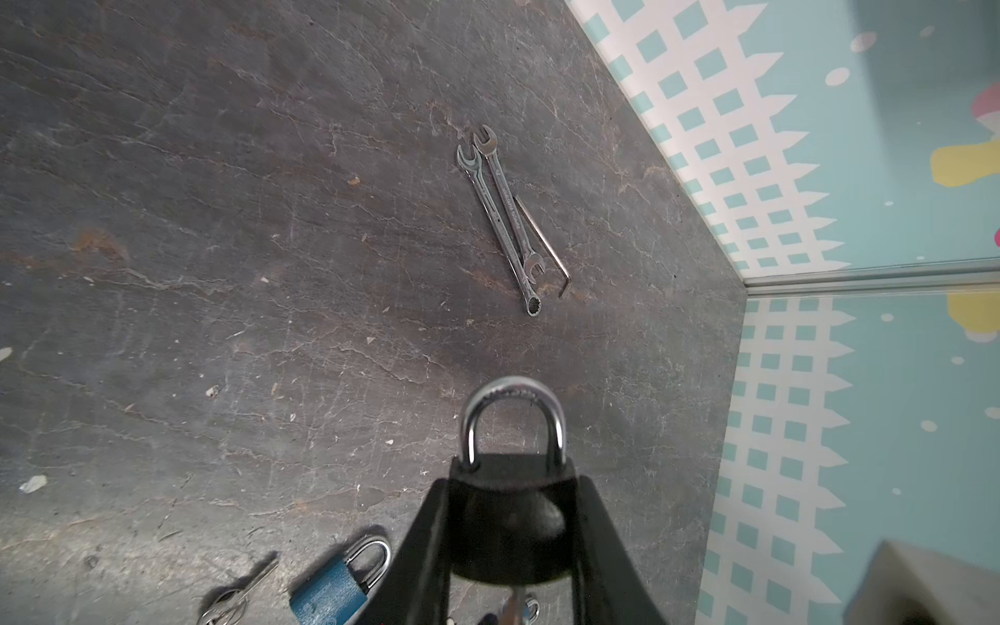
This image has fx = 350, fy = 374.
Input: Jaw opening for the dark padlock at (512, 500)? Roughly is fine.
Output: 0.03 m
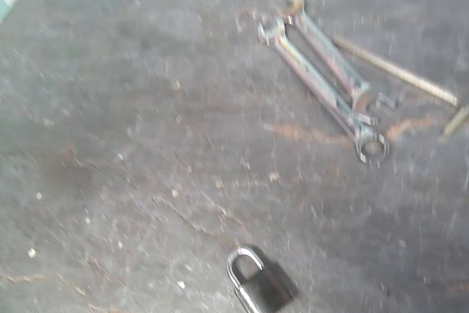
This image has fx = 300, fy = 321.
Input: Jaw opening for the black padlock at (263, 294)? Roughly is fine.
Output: 0.03 m
